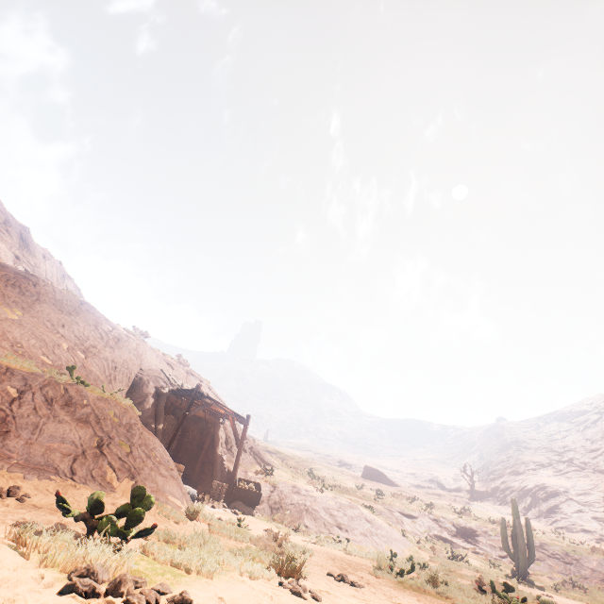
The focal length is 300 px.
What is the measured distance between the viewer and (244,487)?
16469 mm

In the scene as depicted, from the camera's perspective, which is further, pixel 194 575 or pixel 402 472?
pixel 402 472

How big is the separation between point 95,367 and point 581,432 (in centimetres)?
9364

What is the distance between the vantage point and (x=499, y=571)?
19.8 metres

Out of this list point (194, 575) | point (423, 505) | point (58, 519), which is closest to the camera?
point (194, 575)

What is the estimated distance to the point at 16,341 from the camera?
35.7 ft

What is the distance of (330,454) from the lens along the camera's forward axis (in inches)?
2945

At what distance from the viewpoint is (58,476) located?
21.5 feet

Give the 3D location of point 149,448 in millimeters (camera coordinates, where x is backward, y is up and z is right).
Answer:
(-9250, -4495, -4668)

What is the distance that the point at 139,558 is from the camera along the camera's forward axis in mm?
3318

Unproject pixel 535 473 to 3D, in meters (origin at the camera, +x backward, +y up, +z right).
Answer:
(-55.25, -31.34, 42.73)

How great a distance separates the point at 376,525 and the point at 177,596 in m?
18.7

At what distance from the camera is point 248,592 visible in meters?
3.09

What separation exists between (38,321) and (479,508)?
59333mm

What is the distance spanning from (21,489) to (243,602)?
203 inches

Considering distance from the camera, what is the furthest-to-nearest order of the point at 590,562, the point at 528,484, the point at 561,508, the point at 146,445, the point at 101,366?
the point at 528,484, the point at 561,508, the point at 590,562, the point at 101,366, the point at 146,445

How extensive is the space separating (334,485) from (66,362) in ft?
74.7

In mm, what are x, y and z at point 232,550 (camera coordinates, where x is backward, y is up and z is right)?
(-4910, -4043, -1128)

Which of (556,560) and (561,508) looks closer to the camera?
(556,560)

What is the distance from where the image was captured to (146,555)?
344 cm

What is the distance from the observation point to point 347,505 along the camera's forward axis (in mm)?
17641

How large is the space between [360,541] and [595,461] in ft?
217

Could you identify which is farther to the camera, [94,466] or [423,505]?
[423,505]
